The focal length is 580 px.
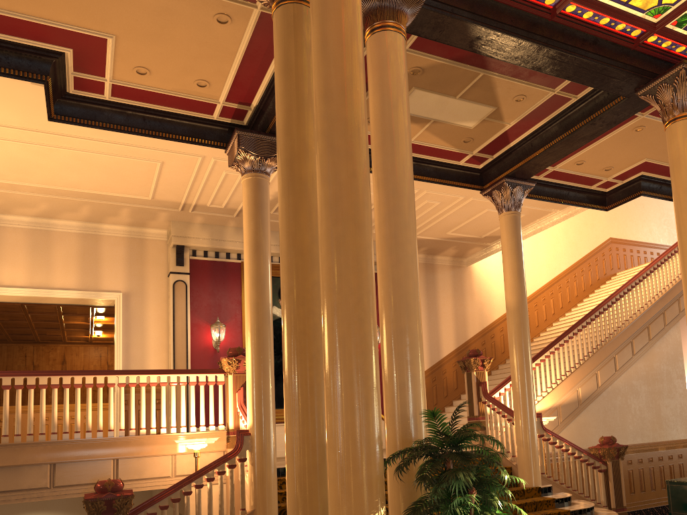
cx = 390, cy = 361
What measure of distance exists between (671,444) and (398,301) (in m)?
10.3

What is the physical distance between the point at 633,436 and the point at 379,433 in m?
10.1

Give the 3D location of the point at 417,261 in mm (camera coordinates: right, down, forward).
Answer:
(222, -831, 4834)

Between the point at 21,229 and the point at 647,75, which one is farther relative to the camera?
the point at 21,229

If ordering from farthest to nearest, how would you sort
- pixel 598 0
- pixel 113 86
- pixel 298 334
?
pixel 113 86
pixel 598 0
pixel 298 334

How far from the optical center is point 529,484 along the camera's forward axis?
9.08 metres

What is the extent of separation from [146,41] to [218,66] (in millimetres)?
784

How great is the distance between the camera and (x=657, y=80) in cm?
687

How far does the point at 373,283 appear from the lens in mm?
3663

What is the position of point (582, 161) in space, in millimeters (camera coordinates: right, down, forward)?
(3165, -3328, 9728)

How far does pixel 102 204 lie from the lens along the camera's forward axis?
34.5 ft

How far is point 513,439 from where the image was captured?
962 cm

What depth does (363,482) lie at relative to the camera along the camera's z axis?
3.42 m

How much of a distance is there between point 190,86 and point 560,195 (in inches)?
262

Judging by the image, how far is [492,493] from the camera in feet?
12.7

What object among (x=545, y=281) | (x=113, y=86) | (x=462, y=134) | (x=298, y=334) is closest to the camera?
(x=298, y=334)

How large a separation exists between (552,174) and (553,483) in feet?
17.3

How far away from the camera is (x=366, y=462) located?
3.44 metres

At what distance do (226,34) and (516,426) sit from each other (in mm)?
6658

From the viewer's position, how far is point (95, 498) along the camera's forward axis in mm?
6253

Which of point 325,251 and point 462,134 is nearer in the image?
point 325,251

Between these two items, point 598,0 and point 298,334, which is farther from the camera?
point 598,0

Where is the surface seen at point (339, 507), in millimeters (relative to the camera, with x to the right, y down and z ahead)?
(-279, 856, 3419)
